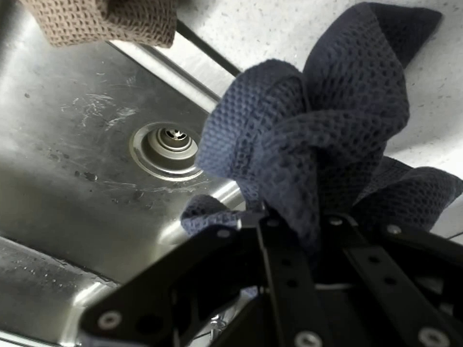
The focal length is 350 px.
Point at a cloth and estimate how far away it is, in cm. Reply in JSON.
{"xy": [76, 22], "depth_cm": 20.0}
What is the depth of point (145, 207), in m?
0.593
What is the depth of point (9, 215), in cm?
51.8
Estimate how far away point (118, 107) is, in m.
0.463
